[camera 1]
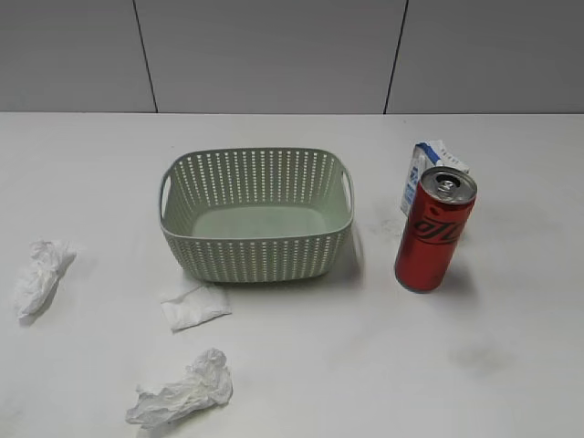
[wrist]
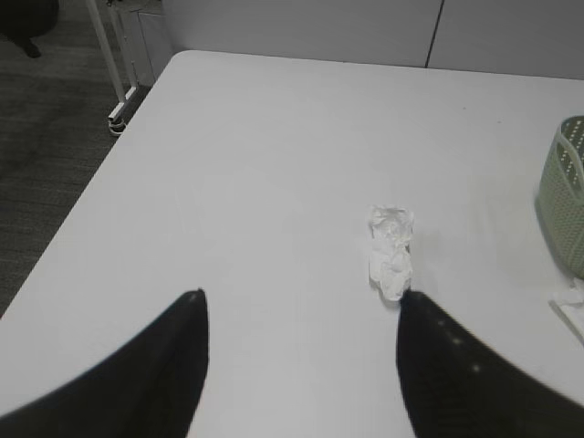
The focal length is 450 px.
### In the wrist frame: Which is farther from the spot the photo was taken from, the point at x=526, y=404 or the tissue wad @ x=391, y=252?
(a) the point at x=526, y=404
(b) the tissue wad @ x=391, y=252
b

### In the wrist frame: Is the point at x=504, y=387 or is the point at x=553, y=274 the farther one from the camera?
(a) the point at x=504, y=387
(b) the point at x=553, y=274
b

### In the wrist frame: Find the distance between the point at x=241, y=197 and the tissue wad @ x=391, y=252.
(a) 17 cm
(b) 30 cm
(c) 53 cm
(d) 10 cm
a

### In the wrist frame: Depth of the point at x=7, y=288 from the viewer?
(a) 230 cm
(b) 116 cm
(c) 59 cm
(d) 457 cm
b

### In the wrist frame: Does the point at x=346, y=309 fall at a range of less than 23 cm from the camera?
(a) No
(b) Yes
a

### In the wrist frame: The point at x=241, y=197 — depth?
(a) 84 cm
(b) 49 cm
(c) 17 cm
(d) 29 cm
b

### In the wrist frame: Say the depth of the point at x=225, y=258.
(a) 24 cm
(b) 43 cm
b

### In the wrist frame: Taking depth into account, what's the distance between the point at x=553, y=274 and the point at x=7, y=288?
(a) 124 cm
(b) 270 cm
a

